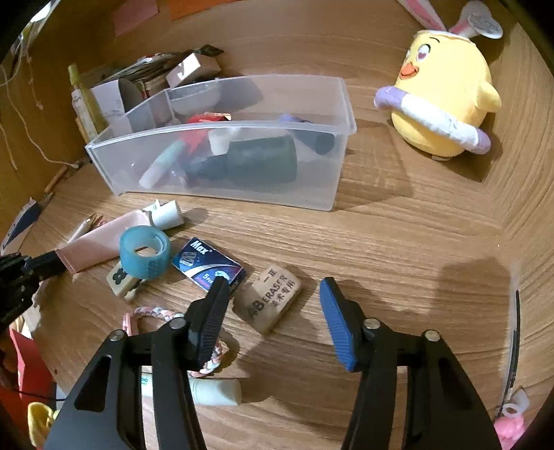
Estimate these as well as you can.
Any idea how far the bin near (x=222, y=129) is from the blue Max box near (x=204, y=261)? 88 mm.
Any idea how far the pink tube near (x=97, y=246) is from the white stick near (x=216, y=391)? 157 mm.
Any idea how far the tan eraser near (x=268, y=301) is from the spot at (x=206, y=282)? 43 mm.
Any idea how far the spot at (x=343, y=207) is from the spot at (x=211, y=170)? 111 mm.
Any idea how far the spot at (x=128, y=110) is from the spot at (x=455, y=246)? 465 mm.
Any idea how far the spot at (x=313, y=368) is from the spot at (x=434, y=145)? 243 mm.
